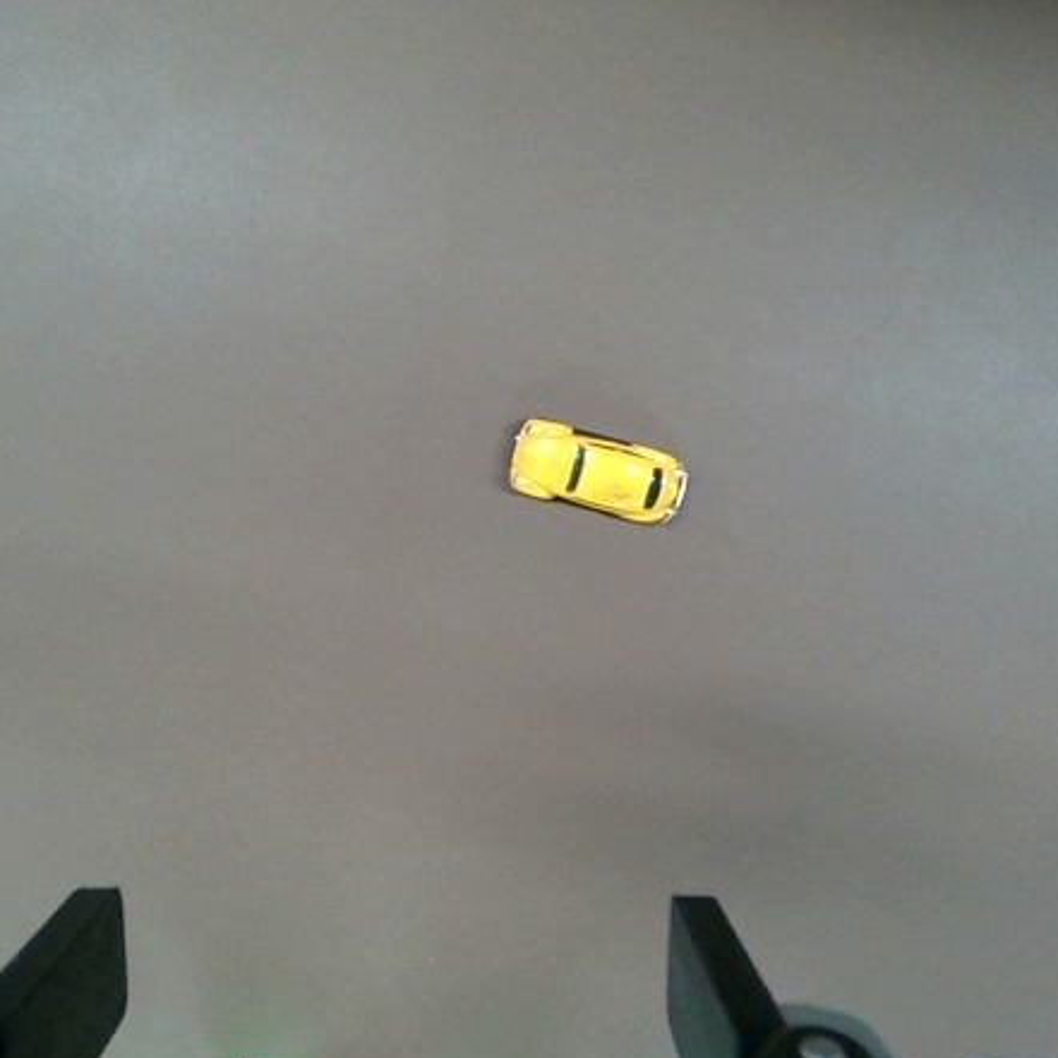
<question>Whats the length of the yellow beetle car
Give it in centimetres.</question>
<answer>10.7</answer>
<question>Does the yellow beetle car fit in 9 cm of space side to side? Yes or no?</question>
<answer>yes</answer>
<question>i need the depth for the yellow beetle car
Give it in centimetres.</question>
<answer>56.4</answer>
